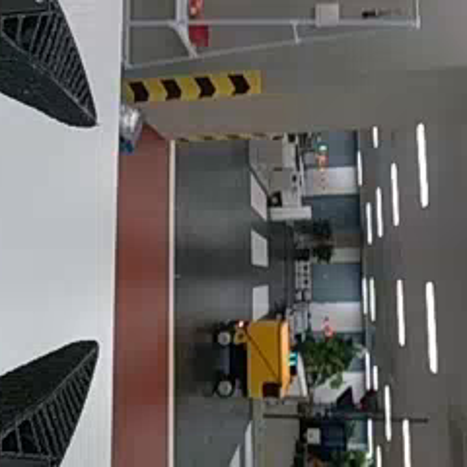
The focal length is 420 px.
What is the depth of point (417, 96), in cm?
241.1
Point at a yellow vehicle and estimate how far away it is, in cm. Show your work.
Pixel: (253, 341)
Edge pixels: (252, 322), (252, 397)
Apparent size = 397 - 322 = 75 px
Real size ≈ 73.9 cm
Distance = focal length · real size / apparent size = 420 · 73.9 / 75 = 413.8 cm
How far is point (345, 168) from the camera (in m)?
12.609
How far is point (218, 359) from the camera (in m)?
4.632
